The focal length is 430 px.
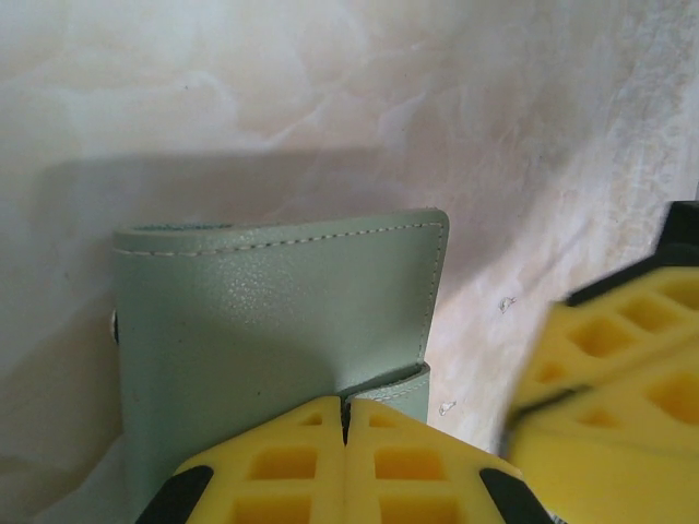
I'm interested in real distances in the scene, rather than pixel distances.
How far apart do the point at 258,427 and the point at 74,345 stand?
0.111 ft

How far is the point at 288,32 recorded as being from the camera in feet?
0.284

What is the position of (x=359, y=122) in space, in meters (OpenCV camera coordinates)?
(0.004, -0.035, 0.105)

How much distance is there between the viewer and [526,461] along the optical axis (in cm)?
8.0

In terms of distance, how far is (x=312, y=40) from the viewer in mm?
91

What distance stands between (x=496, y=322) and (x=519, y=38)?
0.108m

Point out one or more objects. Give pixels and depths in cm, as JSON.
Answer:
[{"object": "sage-green wallet", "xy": [274, 317], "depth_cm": 7.5}]

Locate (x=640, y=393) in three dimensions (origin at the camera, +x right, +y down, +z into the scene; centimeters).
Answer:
(5.4, 2.3, 7.6)

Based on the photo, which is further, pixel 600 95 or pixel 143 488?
pixel 600 95

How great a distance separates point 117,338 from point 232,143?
0.041 meters

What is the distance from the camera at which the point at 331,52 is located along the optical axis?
0.311 ft

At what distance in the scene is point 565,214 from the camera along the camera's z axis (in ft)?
0.693

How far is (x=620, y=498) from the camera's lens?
0.236 feet

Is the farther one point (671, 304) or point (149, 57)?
point (671, 304)

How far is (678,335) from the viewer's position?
8.4cm

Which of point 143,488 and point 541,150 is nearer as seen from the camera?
point 143,488

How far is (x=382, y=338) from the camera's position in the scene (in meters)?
0.097

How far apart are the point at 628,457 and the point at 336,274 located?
5.8cm
